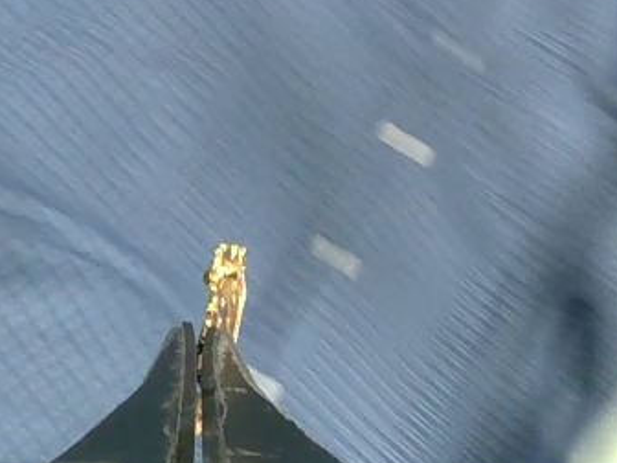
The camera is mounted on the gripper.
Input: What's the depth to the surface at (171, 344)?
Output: about 12.9 cm
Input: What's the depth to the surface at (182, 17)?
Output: about 34.7 cm
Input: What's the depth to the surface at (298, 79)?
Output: about 38.6 cm
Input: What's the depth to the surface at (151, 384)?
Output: about 10.7 cm
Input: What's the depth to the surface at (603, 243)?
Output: about 52.9 cm
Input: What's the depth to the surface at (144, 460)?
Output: about 7.9 cm
